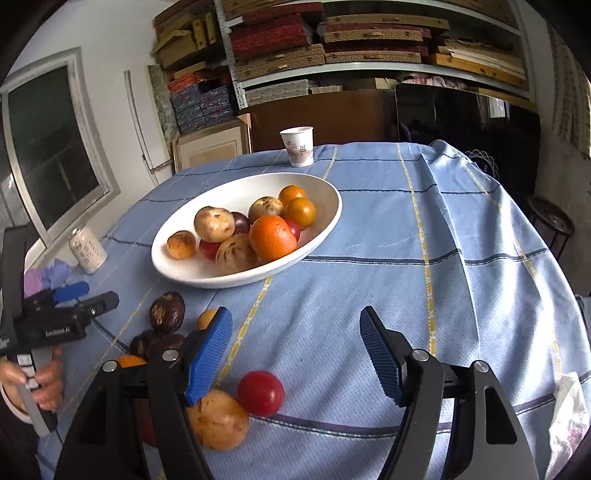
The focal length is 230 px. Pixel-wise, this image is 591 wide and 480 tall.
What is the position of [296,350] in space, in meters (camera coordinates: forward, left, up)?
(0.168, 0.000, -0.078)

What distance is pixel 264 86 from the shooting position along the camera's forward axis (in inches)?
44.61

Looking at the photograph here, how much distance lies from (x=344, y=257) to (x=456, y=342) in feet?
0.47

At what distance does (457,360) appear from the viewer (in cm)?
12.1

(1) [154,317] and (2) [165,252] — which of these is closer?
(1) [154,317]

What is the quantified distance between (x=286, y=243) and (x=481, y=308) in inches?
7.37

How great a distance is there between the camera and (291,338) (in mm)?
176

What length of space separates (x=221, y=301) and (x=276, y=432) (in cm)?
13.8

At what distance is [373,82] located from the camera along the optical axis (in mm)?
964

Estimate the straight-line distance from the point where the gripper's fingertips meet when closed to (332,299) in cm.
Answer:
7.8

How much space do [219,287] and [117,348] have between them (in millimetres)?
156

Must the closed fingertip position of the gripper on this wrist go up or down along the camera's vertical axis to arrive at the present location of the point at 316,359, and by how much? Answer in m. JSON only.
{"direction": "down", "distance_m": 0.045}

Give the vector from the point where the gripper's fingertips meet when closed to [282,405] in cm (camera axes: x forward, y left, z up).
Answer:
(0.4, 1.1, -7.1)

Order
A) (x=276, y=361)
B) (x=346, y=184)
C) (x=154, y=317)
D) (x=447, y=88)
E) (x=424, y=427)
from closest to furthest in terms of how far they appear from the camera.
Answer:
(x=424, y=427) → (x=276, y=361) → (x=154, y=317) → (x=346, y=184) → (x=447, y=88)

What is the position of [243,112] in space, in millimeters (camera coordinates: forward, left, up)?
(1208, 335, 877)

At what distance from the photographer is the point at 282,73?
1010 mm

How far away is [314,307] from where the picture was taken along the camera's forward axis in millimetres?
197

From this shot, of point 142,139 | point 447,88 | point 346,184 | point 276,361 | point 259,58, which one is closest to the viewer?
point 276,361

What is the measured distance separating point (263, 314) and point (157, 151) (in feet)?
5.54

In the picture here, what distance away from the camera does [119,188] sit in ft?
3.60

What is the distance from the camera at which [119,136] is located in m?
1.00

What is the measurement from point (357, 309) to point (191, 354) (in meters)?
0.15

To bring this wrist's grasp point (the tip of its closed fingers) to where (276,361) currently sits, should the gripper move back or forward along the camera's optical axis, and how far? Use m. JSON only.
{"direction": "forward", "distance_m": 0.033}

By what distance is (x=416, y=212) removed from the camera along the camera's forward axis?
0.921 ft

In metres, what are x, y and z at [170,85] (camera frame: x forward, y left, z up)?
(1.190, 0.977, 1.282)

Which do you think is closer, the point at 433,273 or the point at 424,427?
the point at 424,427

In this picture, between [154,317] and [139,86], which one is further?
[139,86]
